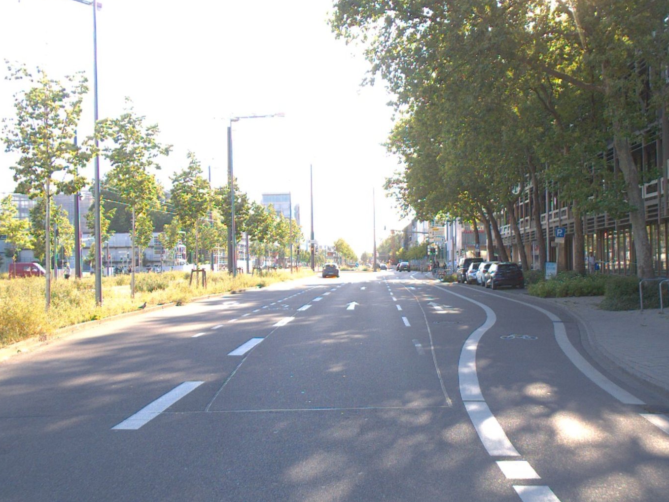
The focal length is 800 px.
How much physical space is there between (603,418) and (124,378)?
639cm

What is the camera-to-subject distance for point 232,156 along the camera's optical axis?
43.3 metres

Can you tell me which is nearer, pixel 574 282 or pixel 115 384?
pixel 115 384

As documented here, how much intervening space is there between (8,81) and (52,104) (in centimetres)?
128

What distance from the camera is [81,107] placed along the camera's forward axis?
61.1ft

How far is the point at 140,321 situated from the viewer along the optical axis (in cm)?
2158

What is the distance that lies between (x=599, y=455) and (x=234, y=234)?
4140cm

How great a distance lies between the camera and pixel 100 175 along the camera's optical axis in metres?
22.2

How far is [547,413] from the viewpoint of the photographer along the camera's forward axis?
8234mm

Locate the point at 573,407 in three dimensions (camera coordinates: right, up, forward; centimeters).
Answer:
(263, -164, 866)

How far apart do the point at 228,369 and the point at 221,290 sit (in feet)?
81.4

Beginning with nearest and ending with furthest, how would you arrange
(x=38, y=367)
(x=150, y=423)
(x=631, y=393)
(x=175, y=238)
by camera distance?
(x=150, y=423) < (x=631, y=393) < (x=38, y=367) < (x=175, y=238)

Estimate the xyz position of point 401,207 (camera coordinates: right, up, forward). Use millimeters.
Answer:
(6621, 4063, 78328)

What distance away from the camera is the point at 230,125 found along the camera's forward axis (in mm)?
43281

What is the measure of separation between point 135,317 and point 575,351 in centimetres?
1310

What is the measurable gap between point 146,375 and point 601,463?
23.0ft

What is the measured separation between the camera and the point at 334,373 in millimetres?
11285

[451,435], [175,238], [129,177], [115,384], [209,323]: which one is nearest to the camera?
[451,435]

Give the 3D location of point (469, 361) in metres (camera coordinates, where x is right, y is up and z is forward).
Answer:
(2.15, -1.68, 12.66)

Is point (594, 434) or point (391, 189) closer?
point (594, 434)

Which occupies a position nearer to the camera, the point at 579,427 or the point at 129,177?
the point at 579,427

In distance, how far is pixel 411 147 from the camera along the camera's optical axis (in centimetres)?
6746

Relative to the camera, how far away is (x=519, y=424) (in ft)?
25.0
